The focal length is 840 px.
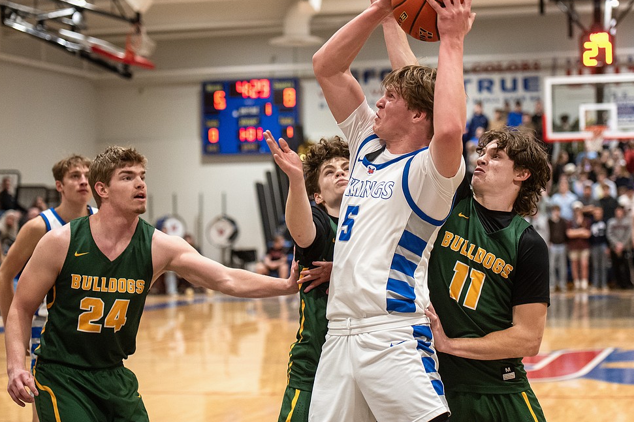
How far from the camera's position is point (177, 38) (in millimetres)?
25226

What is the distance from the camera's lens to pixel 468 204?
3564mm

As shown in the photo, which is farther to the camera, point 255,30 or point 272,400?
point 255,30

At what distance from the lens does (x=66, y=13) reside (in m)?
16.7

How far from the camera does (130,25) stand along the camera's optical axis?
69.5ft

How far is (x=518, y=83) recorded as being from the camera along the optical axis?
2271 centimetres

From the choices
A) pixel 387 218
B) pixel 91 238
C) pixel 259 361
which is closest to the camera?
pixel 387 218

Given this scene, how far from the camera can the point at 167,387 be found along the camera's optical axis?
8.10 meters

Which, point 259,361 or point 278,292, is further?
point 259,361

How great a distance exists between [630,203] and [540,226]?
197cm

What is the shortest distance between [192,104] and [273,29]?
3537 millimetres

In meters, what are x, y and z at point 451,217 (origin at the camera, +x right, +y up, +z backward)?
(0.56, -0.03, -3.50)

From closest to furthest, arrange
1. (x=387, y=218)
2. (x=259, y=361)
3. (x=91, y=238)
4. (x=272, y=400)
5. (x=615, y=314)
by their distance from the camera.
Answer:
(x=387, y=218) < (x=91, y=238) < (x=272, y=400) < (x=259, y=361) < (x=615, y=314)

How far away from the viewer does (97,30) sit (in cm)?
2323

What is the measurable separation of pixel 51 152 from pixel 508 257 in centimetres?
2243

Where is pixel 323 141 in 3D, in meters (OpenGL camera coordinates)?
(0.03, 0.31, -3.79)

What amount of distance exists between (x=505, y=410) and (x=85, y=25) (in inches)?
683

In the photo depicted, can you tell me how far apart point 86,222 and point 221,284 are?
673 millimetres

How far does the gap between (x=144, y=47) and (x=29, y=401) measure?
1735 cm

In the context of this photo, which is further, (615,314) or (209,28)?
(209,28)

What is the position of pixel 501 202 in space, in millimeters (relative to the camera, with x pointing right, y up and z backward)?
(782, 36, -3546)

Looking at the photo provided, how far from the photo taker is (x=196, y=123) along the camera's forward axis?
25313mm

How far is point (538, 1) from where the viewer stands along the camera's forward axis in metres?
20.5
